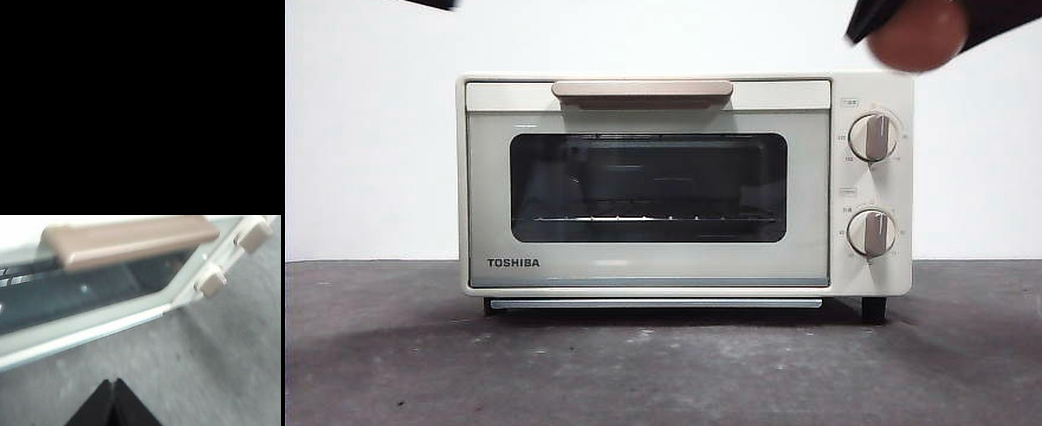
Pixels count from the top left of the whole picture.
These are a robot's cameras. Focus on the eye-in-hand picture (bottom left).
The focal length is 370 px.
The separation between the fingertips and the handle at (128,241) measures 13cm.
